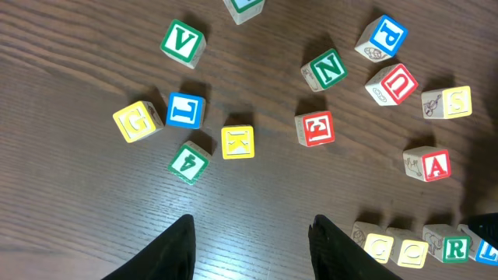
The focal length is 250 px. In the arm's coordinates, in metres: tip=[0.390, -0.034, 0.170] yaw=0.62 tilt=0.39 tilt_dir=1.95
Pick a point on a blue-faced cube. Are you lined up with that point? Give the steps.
Blue-faced cube: at (384, 34)
Going straight down, the gripper lands at: (233, 159)
Error right in the picture ~ 0.142 m
Error up in the picture ~ 0.126 m
Picture right, in the arm's axes = (cos(yaw), sin(yaw)) = (cos(0.62), sin(0.62)) = (0.814, 0.581)
Picture up, in the arm's axes = (-sin(yaw), cos(yaw)) = (-0.581, 0.814)
Move = error right * picture right + error up * picture up = 0.142 * (0.814, 0.581) + 0.126 * (-0.581, 0.814) = (0.042, 0.185) m
Goal = tip + move = (0.390, -0.034) + (0.042, 0.185) = (0.432, 0.151) m
Distance to move = sqrt(0.042**2 + 0.185**2) = 0.190 m
Lined up (within 0.02 m)? 0.190 >= 0.02, so no
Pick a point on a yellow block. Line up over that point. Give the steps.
Yellow block: at (457, 102)
Going straight down, the gripper lands at: (233, 159)
Error right in the picture ~ 0.225 m
Error up in the picture ~ 0.063 m
Picture right, in the arm's axes = (cos(yaw), sin(yaw)) = (cos(0.62), sin(0.62)) = (0.814, 0.581)
Picture up, in the arm's axes = (-sin(yaw), cos(yaw)) = (-0.581, 0.814)
Move = error right * picture right + error up * picture up = 0.225 * (0.814, 0.581) + 0.063 * (-0.581, 0.814) = (0.147, 0.182) m
Goal = tip + move = (0.390, -0.034) + (0.147, 0.182) = (0.537, 0.148) m
Distance to move = sqrt(0.147**2 + 0.182**2) = 0.234 m
Lined up before the move (within 0.02 m)? 0.234 >= 0.02, so no
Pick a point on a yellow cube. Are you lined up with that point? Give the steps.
Yellow cube: at (237, 134)
Going straight down, the gripper lands at: (233, 159)
Error right in the picture ~ 0.004 m
Error up in the picture ~ 0.028 m
Picture right, in the arm's axes = (cos(yaw), sin(yaw)) = (cos(0.62), sin(0.62)) = (0.814, 0.581)
Picture up, in the arm's axes = (-sin(yaw), cos(yaw)) = (-0.581, 0.814)
Move = error right * picture right + error up * picture up = 0.004 * (0.814, 0.581) + 0.028 * (-0.581, 0.814) = (-0.013, 0.025) m
Goal = tip + move = (0.390, -0.034) + (-0.013, 0.025) = (0.377, -0.009) m
Distance to move = sqrt((-0.013)**2 + 0.025**2) = 0.028 m
Lined up (within 0.02 m)? 0.028 >= 0.02, so no
